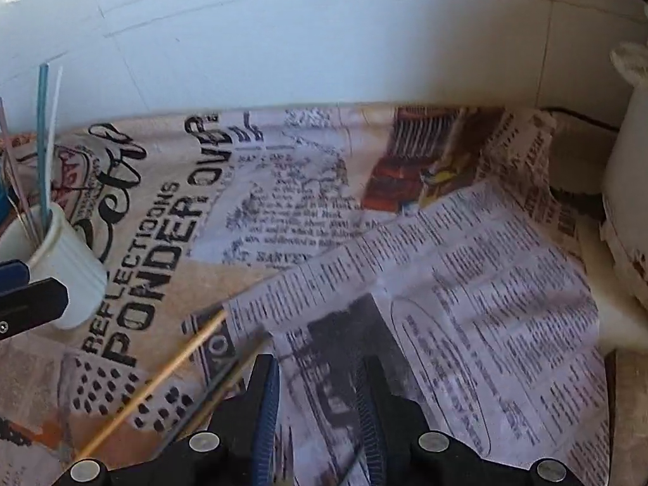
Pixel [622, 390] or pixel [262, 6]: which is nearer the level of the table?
pixel [622, 390]
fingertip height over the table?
135 mm
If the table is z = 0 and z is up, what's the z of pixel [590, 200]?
29 mm
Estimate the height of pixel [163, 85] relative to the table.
90 mm
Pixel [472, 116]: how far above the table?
43 mm
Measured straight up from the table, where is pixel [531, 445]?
0 mm
